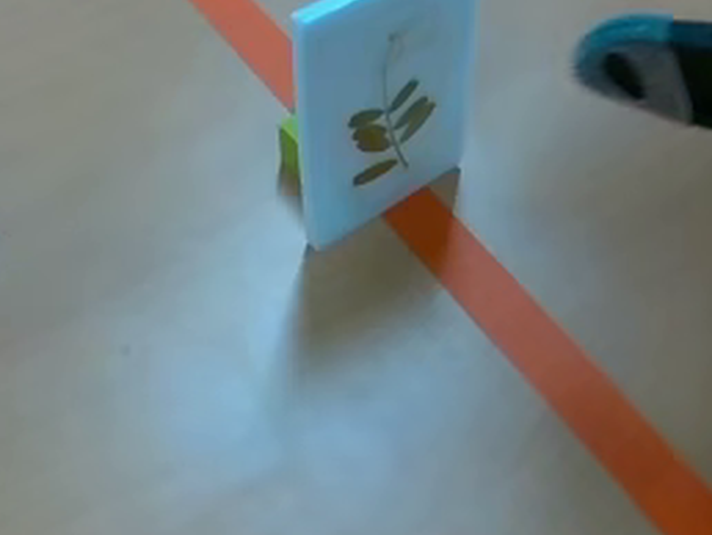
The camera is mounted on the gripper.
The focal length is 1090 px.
Distance (pixel (249, 202), pixel (26, 39)) (inches): 4
camera range to pixel (677, 376) (inches): 12
farther from camera (pixel (26, 39) vs pixel (484, 415)): pixel (26, 39)
pixel (282, 519) depth (inches): 11
pixel (282, 519) → pixel (636, 321) length (inches): 5
distance from camera to pixel (249, 202) (inches): 13
depth of pixel (216, 249) (inches): 13
camera range to pixel (636, 321) (inches): 13
